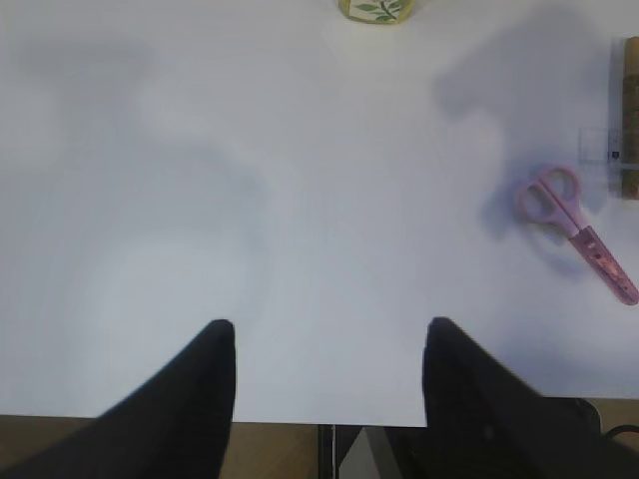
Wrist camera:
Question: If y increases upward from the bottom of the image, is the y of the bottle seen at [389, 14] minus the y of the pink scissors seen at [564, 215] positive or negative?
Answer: Positive

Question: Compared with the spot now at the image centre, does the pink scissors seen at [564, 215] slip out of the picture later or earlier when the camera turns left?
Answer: Earlier

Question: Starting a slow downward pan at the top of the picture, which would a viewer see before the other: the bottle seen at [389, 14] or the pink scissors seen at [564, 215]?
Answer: The bottle

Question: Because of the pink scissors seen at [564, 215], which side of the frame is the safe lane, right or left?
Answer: Left

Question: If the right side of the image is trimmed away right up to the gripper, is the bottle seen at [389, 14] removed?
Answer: Yes

